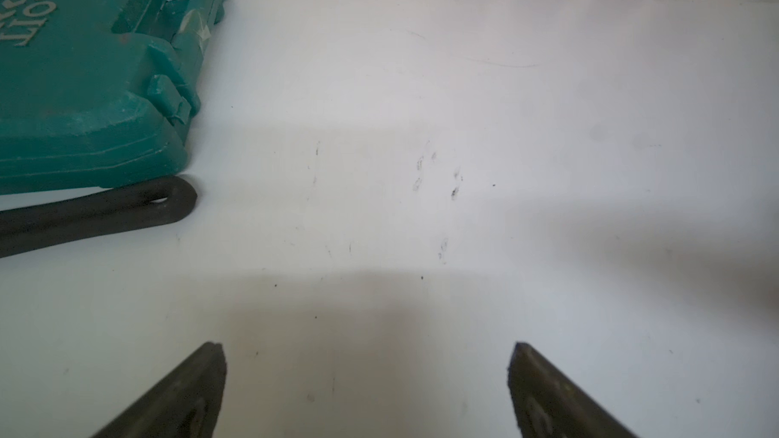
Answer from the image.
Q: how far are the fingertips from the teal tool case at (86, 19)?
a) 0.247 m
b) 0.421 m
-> a)
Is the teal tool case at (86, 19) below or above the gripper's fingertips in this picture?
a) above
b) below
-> a)
